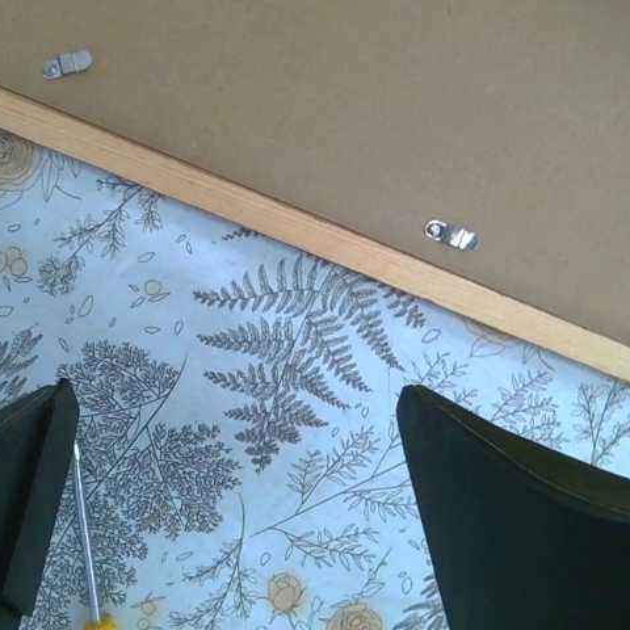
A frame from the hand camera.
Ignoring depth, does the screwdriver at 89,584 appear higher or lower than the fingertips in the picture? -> lower
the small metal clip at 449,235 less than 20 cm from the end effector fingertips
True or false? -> true
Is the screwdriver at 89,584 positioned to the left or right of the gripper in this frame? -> left
